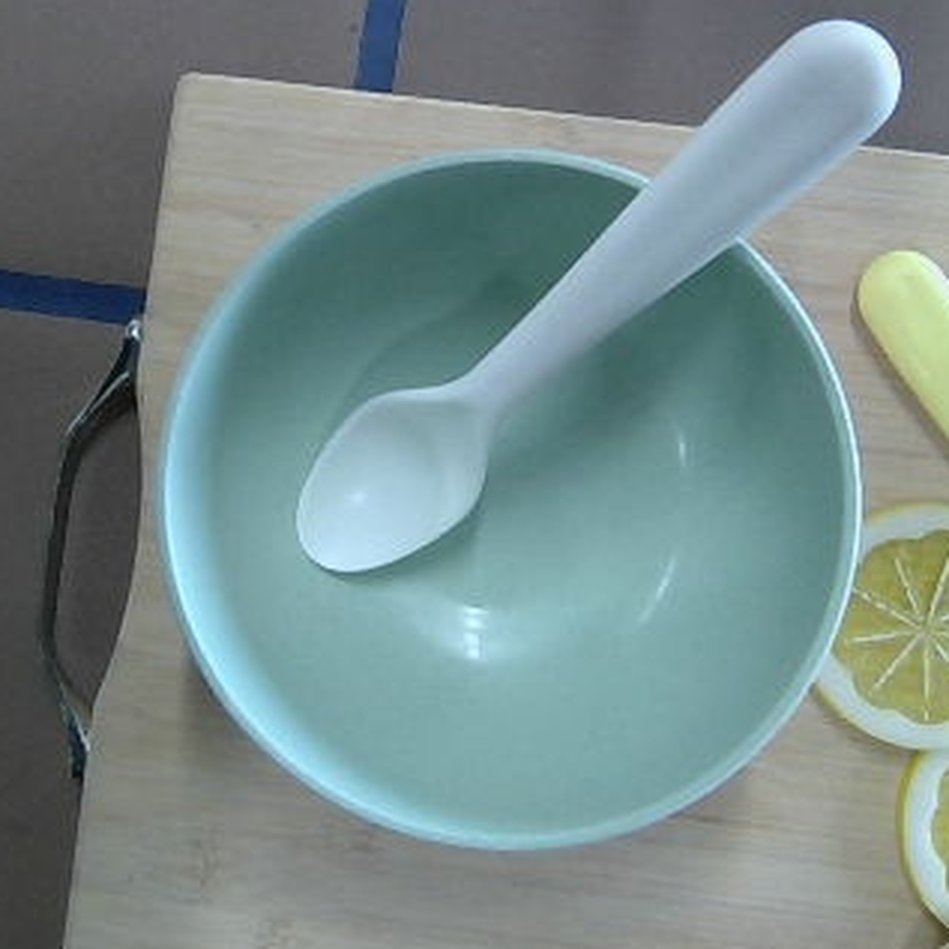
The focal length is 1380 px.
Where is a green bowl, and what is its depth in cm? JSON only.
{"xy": [555, 678], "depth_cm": 30.4}
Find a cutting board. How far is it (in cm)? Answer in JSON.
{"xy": [740, 941], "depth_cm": 33.5}
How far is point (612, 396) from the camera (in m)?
0.311
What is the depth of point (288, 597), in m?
0.305
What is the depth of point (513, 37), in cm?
35.9
